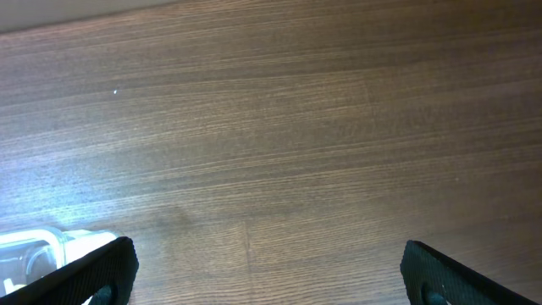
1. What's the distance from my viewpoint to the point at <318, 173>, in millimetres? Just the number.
313
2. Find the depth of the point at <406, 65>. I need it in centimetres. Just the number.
34
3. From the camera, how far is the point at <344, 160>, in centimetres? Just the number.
32
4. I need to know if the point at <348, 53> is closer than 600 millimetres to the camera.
yes
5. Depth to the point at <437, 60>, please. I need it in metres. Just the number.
0.34
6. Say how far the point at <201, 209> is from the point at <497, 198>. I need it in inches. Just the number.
13
